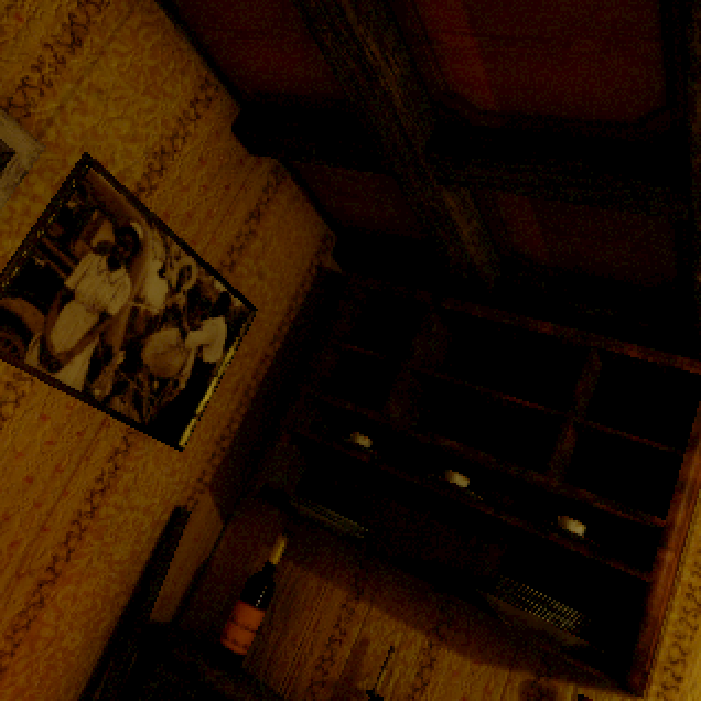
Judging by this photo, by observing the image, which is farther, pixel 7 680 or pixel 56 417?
pixel 7 680

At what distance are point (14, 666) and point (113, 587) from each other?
0.37 metres

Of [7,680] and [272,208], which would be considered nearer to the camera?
[7,680]

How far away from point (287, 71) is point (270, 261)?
84cm

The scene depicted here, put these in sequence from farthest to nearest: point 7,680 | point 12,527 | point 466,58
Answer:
point 7,680 > point 12,527 > point 466,58

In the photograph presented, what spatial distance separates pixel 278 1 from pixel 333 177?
0.89 m

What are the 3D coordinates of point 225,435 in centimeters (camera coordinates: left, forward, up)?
(49, 281, -31)

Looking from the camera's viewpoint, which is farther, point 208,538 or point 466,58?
point 208,538

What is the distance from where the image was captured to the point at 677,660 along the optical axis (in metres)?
2.21

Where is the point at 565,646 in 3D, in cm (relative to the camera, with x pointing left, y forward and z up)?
(-61, 215, -82)

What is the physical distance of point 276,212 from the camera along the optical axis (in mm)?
2686

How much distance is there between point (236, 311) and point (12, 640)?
1243 mm

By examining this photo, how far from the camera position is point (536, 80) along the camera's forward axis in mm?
1653

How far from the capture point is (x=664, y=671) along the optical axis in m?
2.21

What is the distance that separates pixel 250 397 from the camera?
9.43 feet

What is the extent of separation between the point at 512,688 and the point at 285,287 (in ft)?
5.22

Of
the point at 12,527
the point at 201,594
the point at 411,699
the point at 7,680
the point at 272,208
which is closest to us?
the point at 12,527

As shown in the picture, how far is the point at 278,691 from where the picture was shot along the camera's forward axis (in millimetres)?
2632

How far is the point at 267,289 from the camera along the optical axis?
9.10 feet

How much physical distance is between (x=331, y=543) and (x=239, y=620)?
0.42 m

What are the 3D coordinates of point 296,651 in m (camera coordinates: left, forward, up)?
(0.20, 2.66, -1.04)

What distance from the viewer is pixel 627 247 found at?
86.2 inches

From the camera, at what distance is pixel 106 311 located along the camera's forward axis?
7.06 ft
